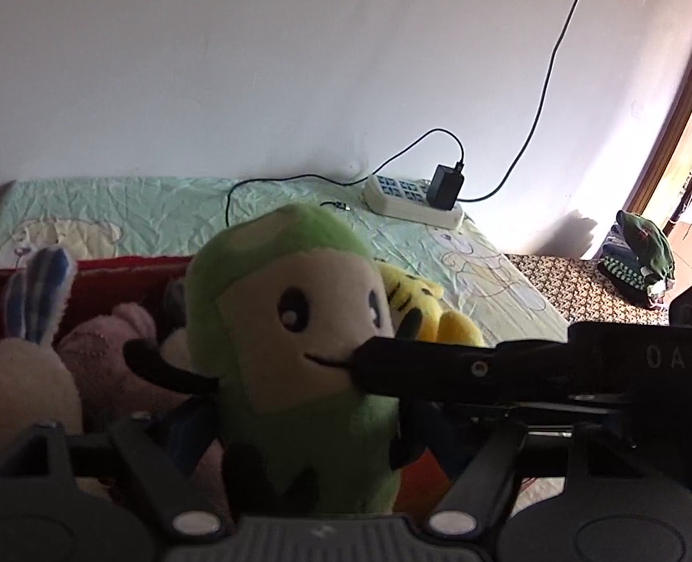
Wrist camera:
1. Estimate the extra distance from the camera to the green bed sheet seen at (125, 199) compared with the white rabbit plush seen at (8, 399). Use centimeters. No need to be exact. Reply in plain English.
My estimate is 39 cm.
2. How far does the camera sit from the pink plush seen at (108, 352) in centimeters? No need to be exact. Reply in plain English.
Maybe 19 cm.
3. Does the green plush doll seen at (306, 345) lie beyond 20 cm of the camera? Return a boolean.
false
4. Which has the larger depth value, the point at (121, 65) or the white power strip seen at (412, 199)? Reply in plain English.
The white power strip seen at (412, 199).
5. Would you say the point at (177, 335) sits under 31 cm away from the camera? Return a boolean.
true
